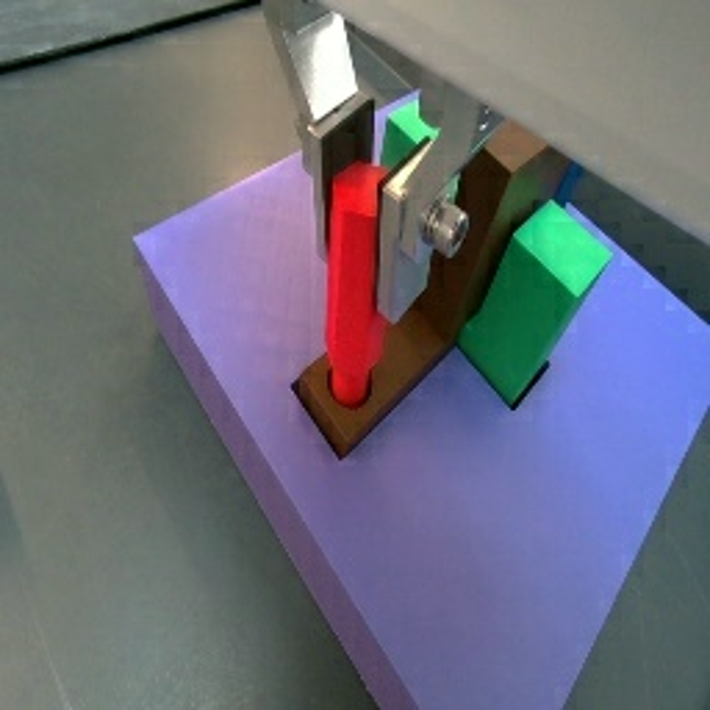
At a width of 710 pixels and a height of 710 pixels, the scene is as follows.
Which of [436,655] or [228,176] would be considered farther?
[228,176]

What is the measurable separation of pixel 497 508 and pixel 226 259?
152mm

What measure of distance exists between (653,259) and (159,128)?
0.381 m

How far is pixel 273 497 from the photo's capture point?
0.607ft

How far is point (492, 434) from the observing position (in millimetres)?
191

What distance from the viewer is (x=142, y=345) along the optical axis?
24.9 cm

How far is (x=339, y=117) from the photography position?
0.418ft

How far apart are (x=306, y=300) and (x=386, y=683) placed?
0.415 ft

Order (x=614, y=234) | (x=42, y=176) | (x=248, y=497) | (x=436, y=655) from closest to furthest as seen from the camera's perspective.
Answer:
(x=436, y=655) < (x=248, y=497) < (x=42, y=176) < (x=614, y=234)

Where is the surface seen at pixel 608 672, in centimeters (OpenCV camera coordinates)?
(12.5, 11.4, 20.5)

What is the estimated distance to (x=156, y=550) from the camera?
0.201 m

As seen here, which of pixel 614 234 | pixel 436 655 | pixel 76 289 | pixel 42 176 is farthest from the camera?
pixel 614 234

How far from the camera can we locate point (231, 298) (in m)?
0.204

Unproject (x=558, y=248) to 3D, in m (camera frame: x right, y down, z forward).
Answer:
(0.082, -0.031, 0.167)

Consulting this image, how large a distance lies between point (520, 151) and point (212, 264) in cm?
14.2

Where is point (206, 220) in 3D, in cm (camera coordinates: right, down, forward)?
(-7.3, -5.2, 22.5)

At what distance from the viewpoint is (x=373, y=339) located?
15.9 cm

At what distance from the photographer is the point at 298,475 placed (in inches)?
6.69

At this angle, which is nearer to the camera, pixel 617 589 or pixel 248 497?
pixel 617 589

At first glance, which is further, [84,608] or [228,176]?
[228,176]

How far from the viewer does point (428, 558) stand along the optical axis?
0.163 metres

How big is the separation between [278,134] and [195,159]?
70 mm

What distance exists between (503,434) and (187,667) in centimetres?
15.6
